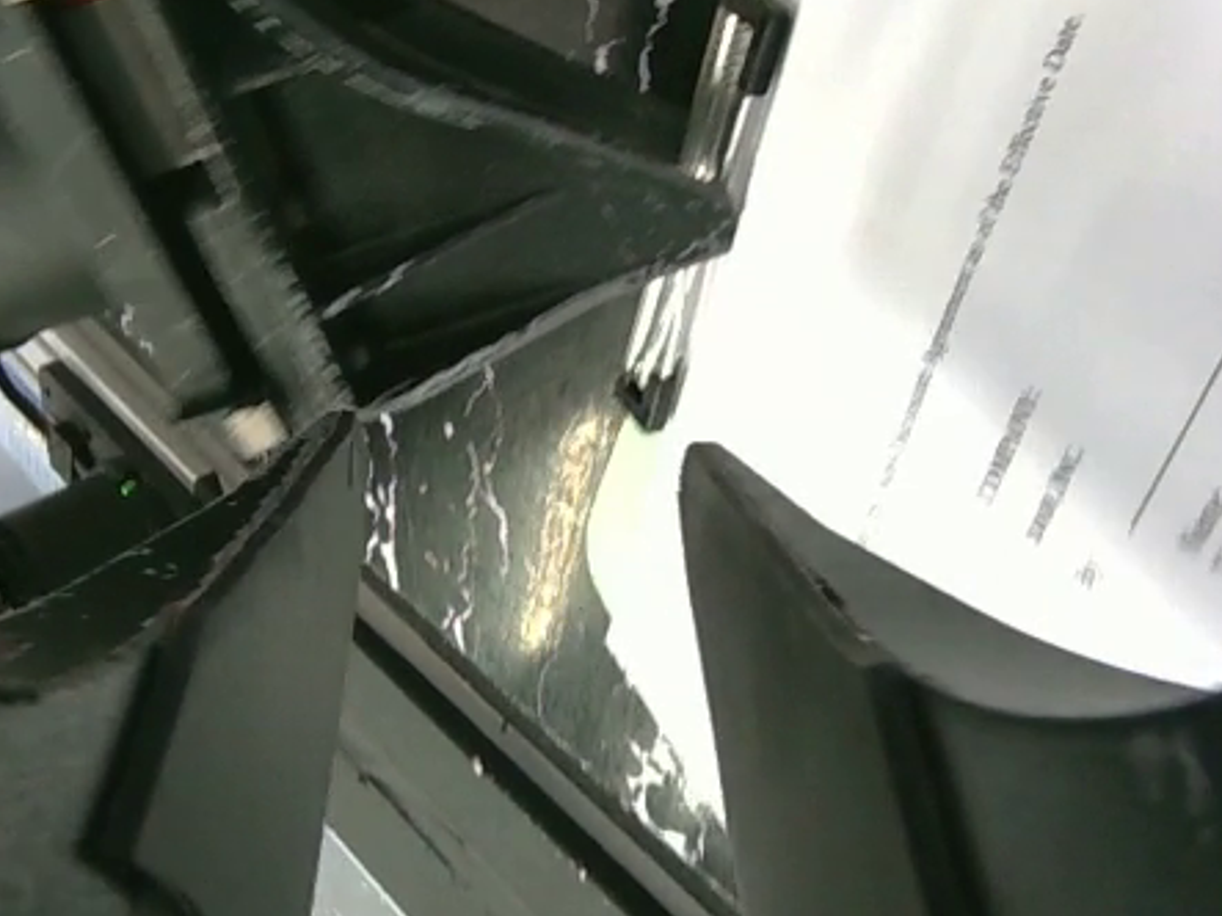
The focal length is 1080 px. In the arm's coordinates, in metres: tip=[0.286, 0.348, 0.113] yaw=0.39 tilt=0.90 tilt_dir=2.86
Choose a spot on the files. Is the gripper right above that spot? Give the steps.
Files: at (1121, 62)
Where the gripper would land: (847, 300)
Offset right in the picture ≈ 0.042 m
Offset up in the picture ≈ 0.049 m
Picture right, in the arm's axes = (cos(yaw), sin(yaw)) = (cos(0.39), sin(0.39)) = (0.925, 0.380)
Picture up, in the arm's axes = (-sin(yaw), cos(yaw)) = (-0.380, 0.925)
Move = offset right × picture right + offset up × picture up = 0.042 × (0.925, 0.380) + 0.049 × (-0.380, 0.925) = (0.020, 0.061) m
Goal = tip + move = (0.286, 0.348) + (0.020, 0.061) = (0.306, 0.409) m
Length of the move = √(0.020² + 0.061²) = 0.064 m
Lined up (within 0.02 m)? 0.064 ≥ 0.02, so no
